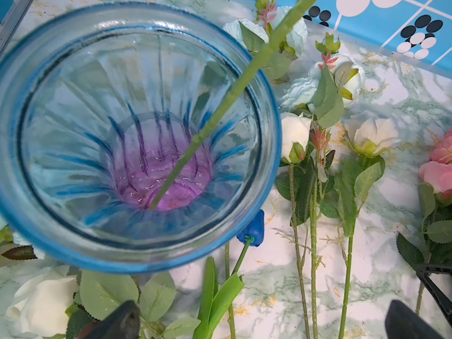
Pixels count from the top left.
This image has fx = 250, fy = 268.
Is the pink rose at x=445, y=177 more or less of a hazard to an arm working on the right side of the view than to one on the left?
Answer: more
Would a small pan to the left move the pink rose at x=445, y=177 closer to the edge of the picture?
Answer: yes
